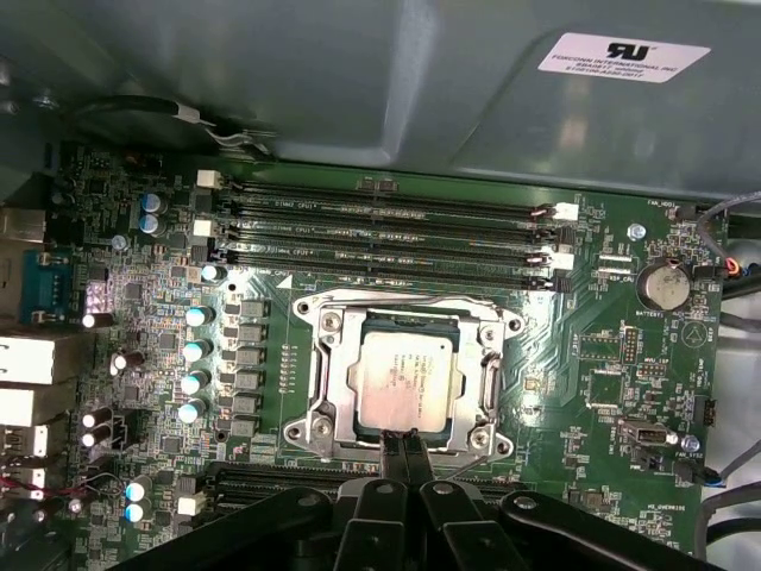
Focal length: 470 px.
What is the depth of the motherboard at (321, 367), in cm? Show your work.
True span ~ 28.2 cm
Edge pixels: (93, 357), (710, 385)
Span in pixels = sqrt((710 - 93)**2 + (385 - 357)**2) = 618 px
Distance from the camera = focal length * true span / span in pixels = 470 * 28.2 / 618 = 21.4 cm
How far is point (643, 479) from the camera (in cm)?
21.8
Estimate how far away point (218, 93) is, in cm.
15.2
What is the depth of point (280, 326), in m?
0.211
